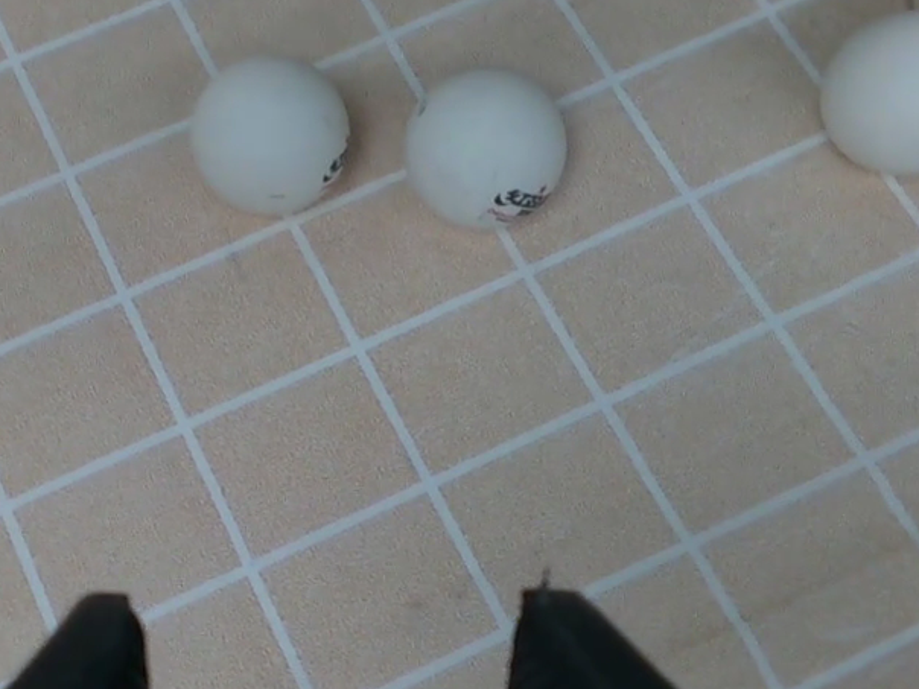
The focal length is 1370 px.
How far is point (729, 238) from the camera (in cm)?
35.4
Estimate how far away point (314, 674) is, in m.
0.316
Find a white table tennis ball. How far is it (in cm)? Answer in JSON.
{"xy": [271, 120], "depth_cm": 33.1}
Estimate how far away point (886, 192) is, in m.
0.357
